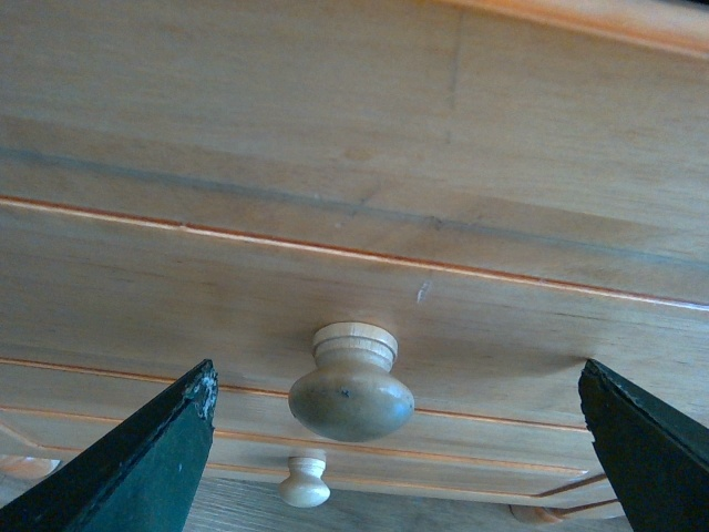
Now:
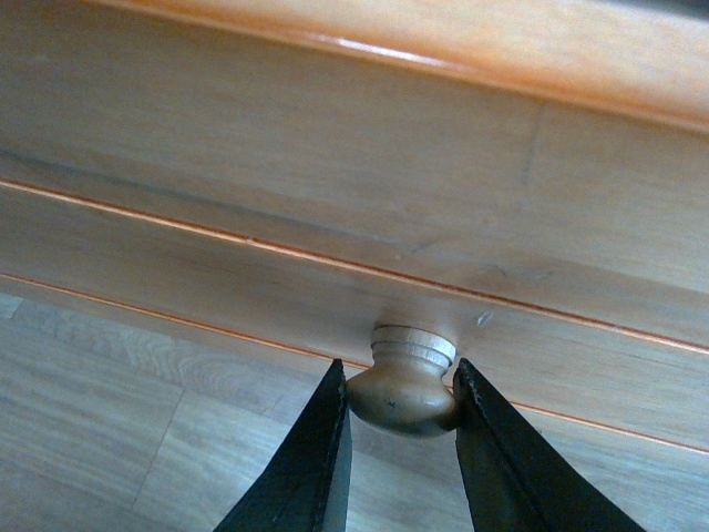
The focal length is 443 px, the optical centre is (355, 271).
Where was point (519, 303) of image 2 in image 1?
moved
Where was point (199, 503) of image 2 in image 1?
out of view
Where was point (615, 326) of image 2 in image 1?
moved
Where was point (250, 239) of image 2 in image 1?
moved
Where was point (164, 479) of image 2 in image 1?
out of view
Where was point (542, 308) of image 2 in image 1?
moved
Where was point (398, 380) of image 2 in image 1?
moved
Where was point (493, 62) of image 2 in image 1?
out of view
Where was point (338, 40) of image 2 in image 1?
out of view
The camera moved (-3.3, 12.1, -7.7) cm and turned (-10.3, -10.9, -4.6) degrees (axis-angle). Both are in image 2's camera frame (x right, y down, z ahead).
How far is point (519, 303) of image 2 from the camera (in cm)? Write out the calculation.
Match in image 1: it moved, so can't triangulate
Estimated depth ≈ 7.2 cm
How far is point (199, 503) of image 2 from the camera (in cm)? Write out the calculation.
Match in image 1: out of view, so can't triangulate
Estimated depth ≈ 36.9 cm
